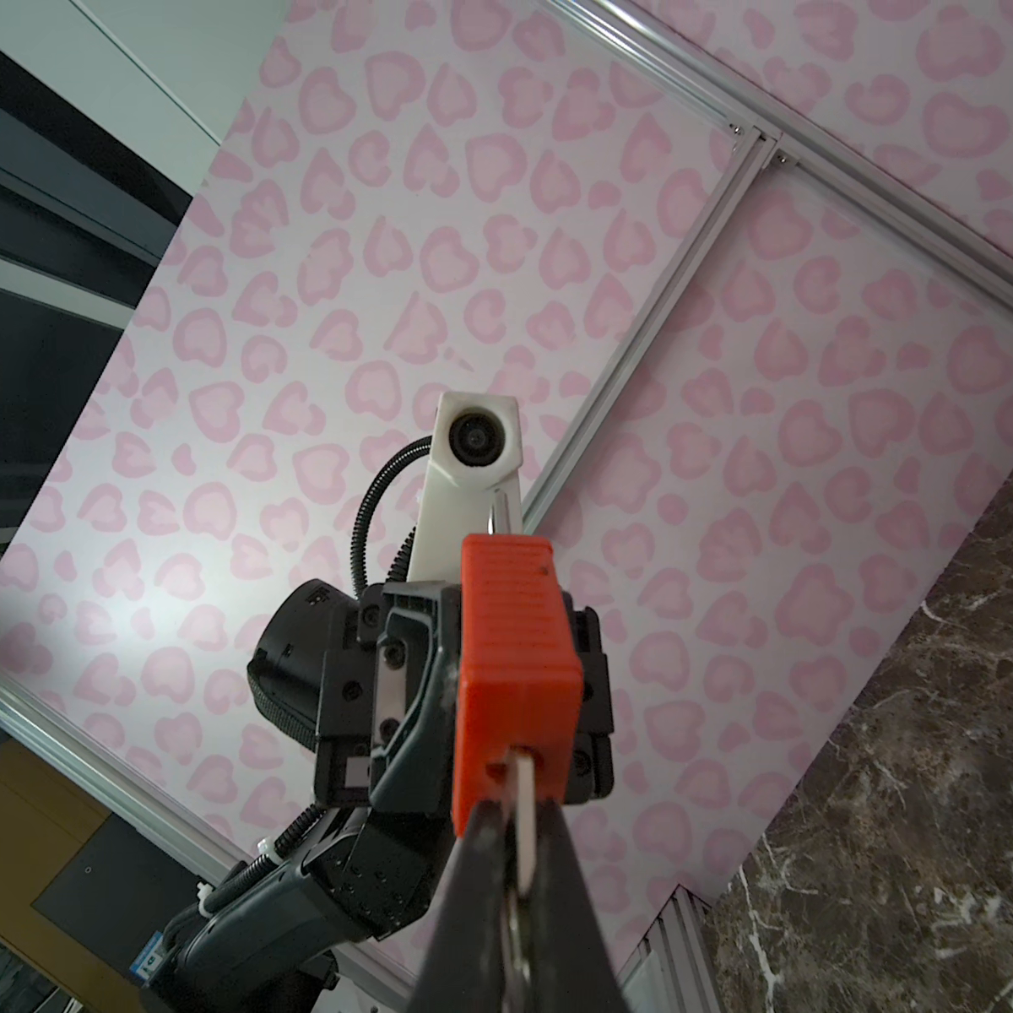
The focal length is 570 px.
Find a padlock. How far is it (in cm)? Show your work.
Pixel: (517, 640)
Opposite edges: (461, 685), (583, 689)
Size in pixels = √((583 − 461)² + (689 − 685)²) = 122 px
Actual size ≈ 2.0 cm
Depth = focal length × actual size / size in pixels = 570 × 2.0 / 122 = 9.3 cm
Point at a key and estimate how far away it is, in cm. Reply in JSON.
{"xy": [525, 828], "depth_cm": 8.3}
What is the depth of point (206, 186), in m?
0.698
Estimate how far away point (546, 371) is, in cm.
67.6
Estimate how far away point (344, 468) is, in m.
0.703
